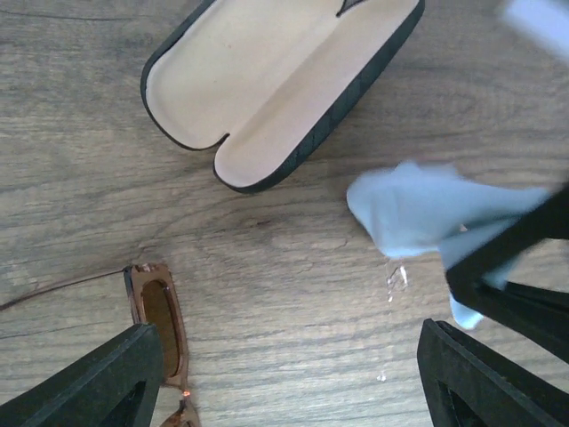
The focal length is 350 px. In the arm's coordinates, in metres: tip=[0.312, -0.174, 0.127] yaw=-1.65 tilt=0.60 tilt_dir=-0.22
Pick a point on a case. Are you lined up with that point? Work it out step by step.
Case: at (255, 79)
Spot straight below the gripper: (272, 305)
Error right in the picture: about -0.011 m
Error up in the picture: about 0.141 m
Picture right, in the arm's axes = (cos(yaw), sin(yaw)) = (cos(-1.65), sin(-1.65)) = (-0.079, -0.997)
Picture up, in the arm's axes = (-sin(yaw), cos(yaw)) = (0.997, -0.079)
Move = error right * picture right + error up * picture up = -0.011 * (-0.079, -0.997) + 0.141 * (0.997, -0.079) = (0.141, 0.000) m
New position = tip + move = (0.312, -0.174) + (0.141, 0.000) = (0.453, -0.174) m
Distance to move = sqrt(0.141^2 + 0.000^2) = 0.141 m
Lined up (within 0.02 m)? 0.141 >= 0.02, so no
